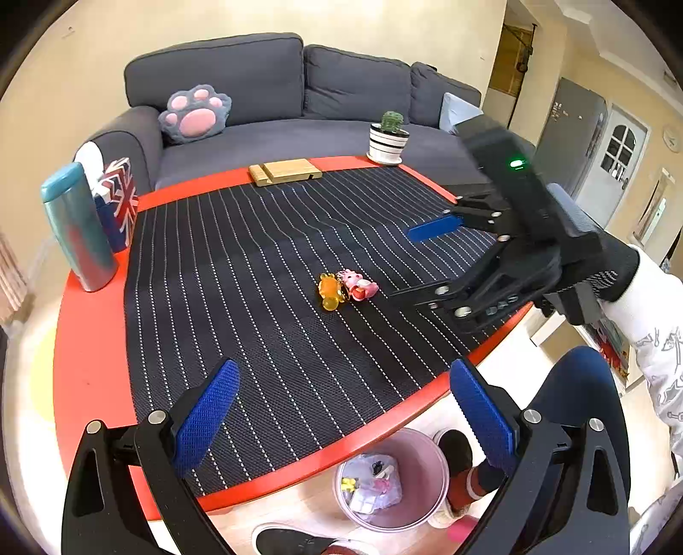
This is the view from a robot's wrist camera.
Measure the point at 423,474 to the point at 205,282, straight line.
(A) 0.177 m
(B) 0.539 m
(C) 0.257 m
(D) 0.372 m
B

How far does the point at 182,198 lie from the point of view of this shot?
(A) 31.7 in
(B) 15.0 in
B

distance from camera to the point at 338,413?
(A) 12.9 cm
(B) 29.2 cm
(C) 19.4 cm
C

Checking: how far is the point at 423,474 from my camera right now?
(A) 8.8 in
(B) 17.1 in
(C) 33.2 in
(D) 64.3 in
B

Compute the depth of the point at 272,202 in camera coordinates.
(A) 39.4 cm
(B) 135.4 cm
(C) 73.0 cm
A

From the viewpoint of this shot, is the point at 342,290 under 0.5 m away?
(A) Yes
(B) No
A

